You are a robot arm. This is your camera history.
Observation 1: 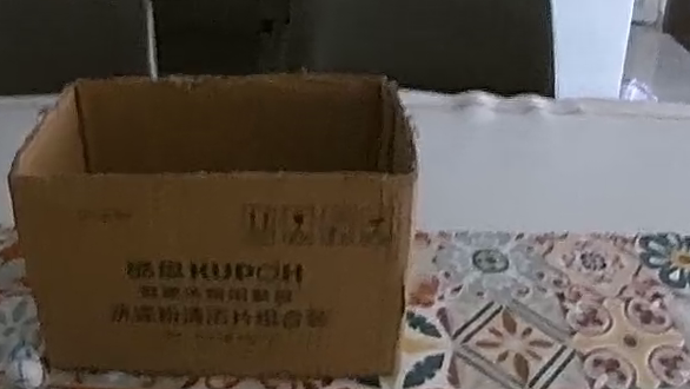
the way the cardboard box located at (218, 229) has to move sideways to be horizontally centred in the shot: right.
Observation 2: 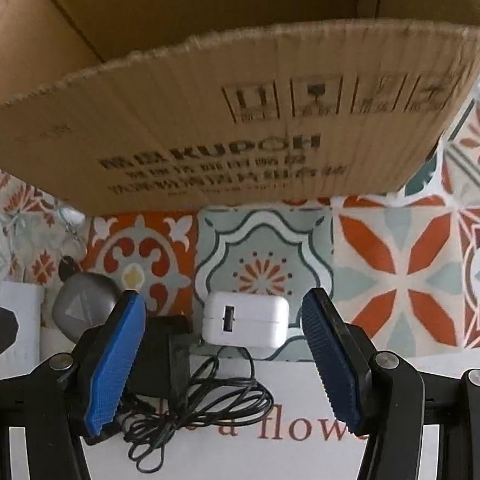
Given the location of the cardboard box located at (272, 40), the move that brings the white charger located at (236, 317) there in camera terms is 0.006 metres right, 0.099 metres up and 0.086 metres back.
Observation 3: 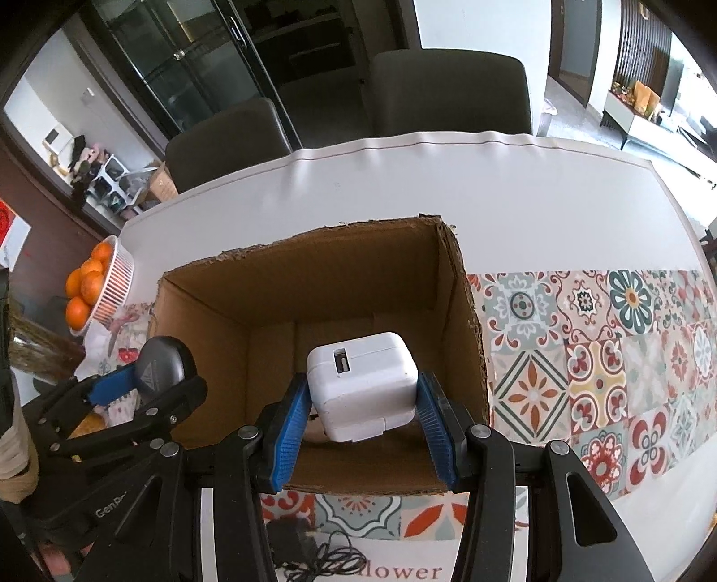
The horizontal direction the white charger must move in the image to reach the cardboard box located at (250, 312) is left.
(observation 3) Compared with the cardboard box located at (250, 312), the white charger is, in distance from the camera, closer.
